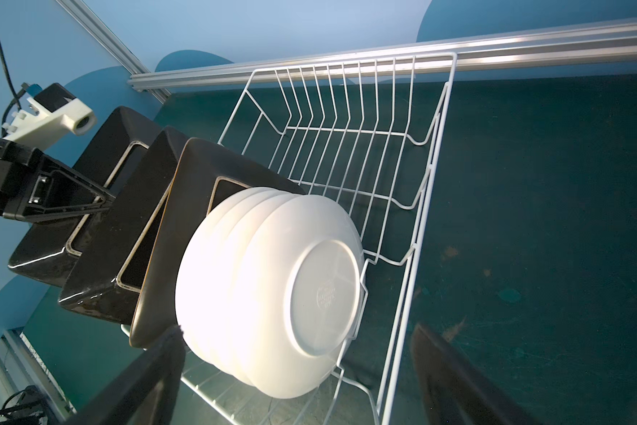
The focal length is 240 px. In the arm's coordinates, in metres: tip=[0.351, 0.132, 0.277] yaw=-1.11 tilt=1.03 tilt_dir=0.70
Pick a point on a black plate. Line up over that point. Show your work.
Black plate: pixel (45, 244)
Going straight down, the gripper lands at: (366, 350)
Offset right in the picture ≈ -0.368 m
Offset up in the picture ≈ 0.104 m
Picture right, in the arm's axes = (cos(yaw), sin(yaw)) = (cos(-1.11), sin(-1.11)) = (0.445, -0.896)
Picture up, in the arm's axes = (-sin(yaw), cos(yaw)) = (0.896, 0.445)
Move = offset right × picture right + offset up × picture up = -0.368 × (0.445, -0.896) + 0.104 × (0.896, 0.445) = (-0.071, 0.376) m
Target = tip + move = (0.351, 0.132) + (-0.071, 0.376) = (0.280, 0.508) m
Distance to move = √((-0.071)² + 0.376²) = 0.383 m
Lined up before moving (within 0.02 m)? 0.383 ≥ 0.02, so no
